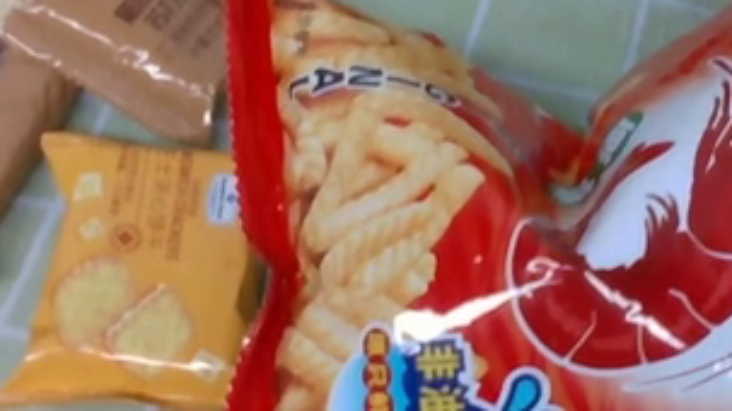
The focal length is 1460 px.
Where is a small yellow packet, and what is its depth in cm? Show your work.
Location: (143, 317)
Edges: (117, 399), (148, 149)
Apparent span = √((148 - 117)² + (399 - 149)²) = 252 px
True span ≈ 6.7 cm
Distance from the camera = focal length · true span / apparent span = 1460 · 6.7 / 252 = 38.8 cm
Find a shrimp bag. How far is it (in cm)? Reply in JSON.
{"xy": [542, 337], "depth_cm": 30.6}
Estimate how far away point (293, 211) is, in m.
0.34
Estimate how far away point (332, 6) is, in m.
0.35
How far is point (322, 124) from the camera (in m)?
0.33
